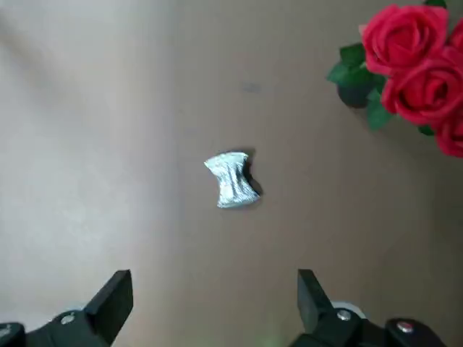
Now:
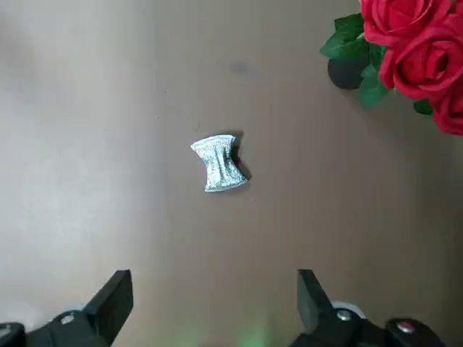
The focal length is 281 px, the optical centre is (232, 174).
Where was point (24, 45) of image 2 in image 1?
[54, 70]
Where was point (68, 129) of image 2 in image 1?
[90, 146]
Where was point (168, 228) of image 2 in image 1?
[181, 242]
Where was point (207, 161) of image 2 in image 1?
[220, 177]
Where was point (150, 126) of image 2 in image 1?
[166, 144]
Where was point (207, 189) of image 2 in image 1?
[219, 205]
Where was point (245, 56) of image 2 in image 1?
[257, 77]
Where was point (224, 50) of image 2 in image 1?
[237, 72]
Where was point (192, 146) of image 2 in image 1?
[205, 163]
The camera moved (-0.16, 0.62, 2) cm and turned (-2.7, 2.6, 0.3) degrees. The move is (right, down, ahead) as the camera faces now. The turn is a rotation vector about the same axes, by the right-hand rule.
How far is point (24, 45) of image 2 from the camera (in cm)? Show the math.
Match in image 1: (54, 70)
Lens distortion: small
Corrected for the turn = (54, 70) rotated by (2.7, -2.6, -0.3) degrees = (31, 52)
Parallax in x = 31 - 24 = 7 px, too small to triangulate
Estimated depth ~ 58.3 cm
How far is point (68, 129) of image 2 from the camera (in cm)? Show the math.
Match in image 1: (90, 146)
Lens distortion: small
Corrected for the turn = (90, 146) rotated by (2.7, -2.6, -0.3) degrees = (73, 132)
Parallax in x = 73 - 68 = 5 px, too small to triangulate
Estimated depth ~ 61.2 cm
